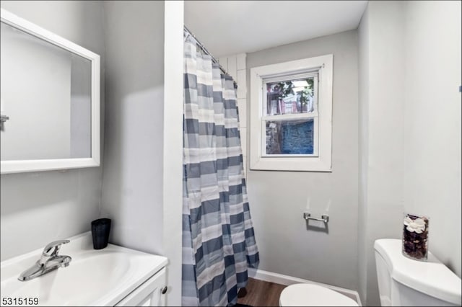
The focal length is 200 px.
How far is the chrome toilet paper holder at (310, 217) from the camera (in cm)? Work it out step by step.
Endpoints: (303, 215), (329, 219)
True span ~ 22.1 cm
Apparent span = sqrt((329 - 303)**2 + (219 - 215)**2) = 26 px
Distance = focal length * true span / apparent span = 200 * 22.1 / 26 = 170.0 cm
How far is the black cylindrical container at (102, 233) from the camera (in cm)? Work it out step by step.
Endpoints: (101, 218), (101, 249)
True span ~ 14.0 cm
Apparent span = 249 - 218 = 31 px
Distance = focal length * true span / apparent span = 200 * 14.0 / 31 = 90.3 cm
